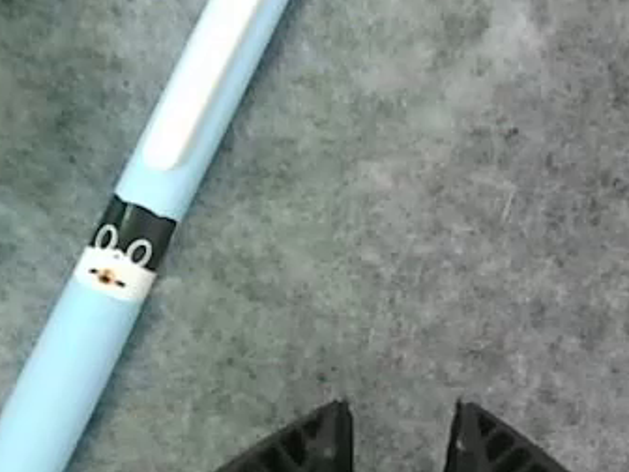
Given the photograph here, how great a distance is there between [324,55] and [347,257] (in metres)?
0.033

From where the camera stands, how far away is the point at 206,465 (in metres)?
0.132

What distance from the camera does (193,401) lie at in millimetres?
133

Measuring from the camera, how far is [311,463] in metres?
0.111

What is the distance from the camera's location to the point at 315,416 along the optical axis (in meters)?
0.121

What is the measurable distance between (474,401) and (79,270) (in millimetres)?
64

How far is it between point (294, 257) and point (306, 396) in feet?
0.073

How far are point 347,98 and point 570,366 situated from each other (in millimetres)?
58

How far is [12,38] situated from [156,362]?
2.16 inches

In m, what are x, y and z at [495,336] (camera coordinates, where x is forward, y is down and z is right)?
(0.136, 0.016, 0.030)

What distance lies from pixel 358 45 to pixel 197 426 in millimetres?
67

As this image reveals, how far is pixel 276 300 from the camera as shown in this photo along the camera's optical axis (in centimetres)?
13.6

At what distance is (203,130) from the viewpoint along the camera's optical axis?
0.434 ft

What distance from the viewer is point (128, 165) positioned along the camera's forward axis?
13.3cm

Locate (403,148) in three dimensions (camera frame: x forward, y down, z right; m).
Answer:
(0.140, -0.014, 0.015)

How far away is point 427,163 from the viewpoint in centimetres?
14.0

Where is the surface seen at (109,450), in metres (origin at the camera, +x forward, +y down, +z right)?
(0.132, 0.033, -0.031)

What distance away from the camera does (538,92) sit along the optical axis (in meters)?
0.142
